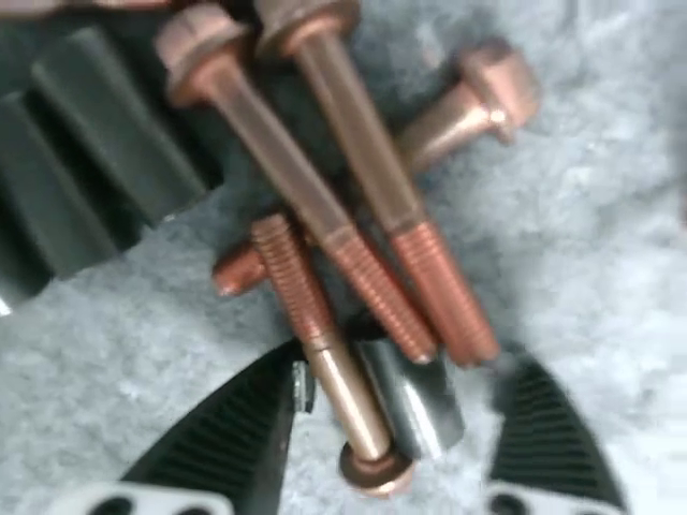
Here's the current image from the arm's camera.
Q: Estimate the true distance between point x=388, y=83 and the dark sleeve at x=413, y=398. Measure in centimetres. Tell me briefly.
A: Around 6.6 centimetres.
Q: does the camera sit more than 5 centimetres from point x=478, y=33
Reply YES or NO.
A: YES.
Q: How far from the camera would you say point x=388, y=83 is? Measure in centimetres. Tell me briefly.
A: Depth: 9.2 centimetres.
Q: In the actual world, point x=478, y=33 is how far from point x=433, y=75? Measure in centimetres. Tell me briefly.
A: roughly 1.1 centimetres
Q: Tell me the distance from the viewpoint to the dark sleeve at x=413, y=398. Measure in centimetres. Tell me briefly.
A: 10.5 centimetres, roughly.
Q: what is distance of point x=433, y=75 to the camera
Measure in centimetres. Tell me briefly.
A: The depth is 9.2 centimetres.
